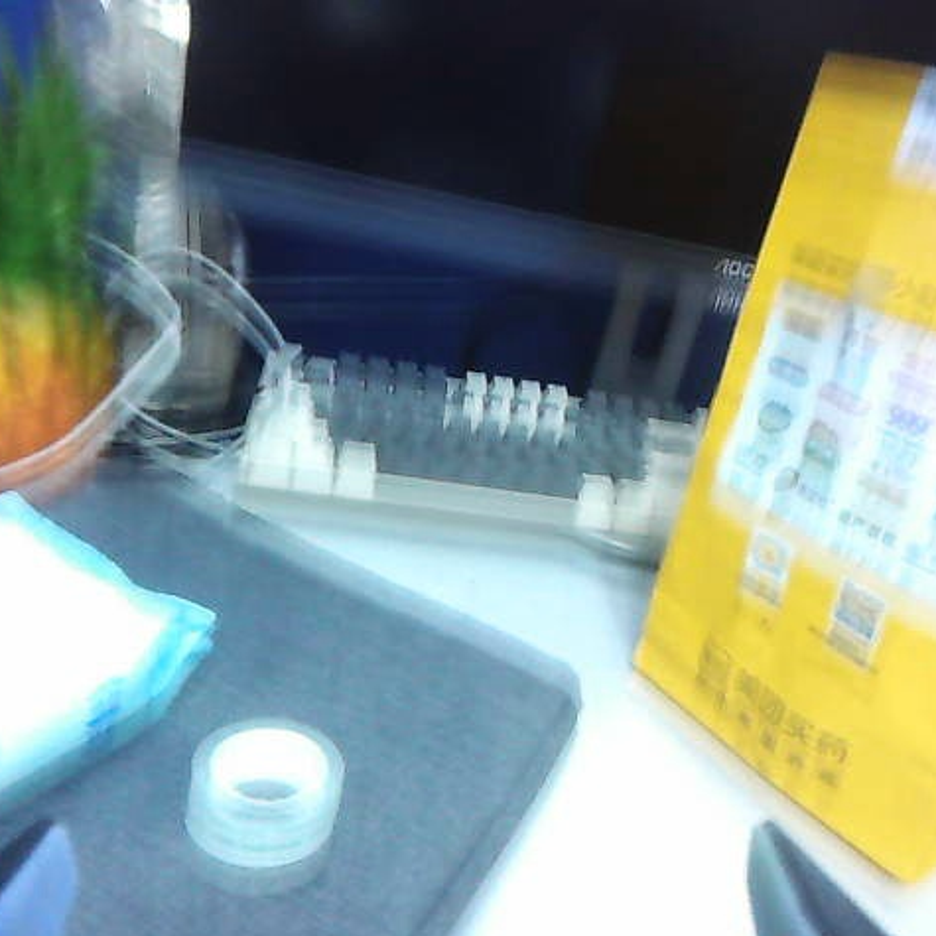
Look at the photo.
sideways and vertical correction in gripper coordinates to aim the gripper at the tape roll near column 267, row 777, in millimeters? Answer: 62 millimeters left, 138 millimeters down
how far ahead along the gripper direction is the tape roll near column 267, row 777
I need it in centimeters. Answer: 13.3 centimeters
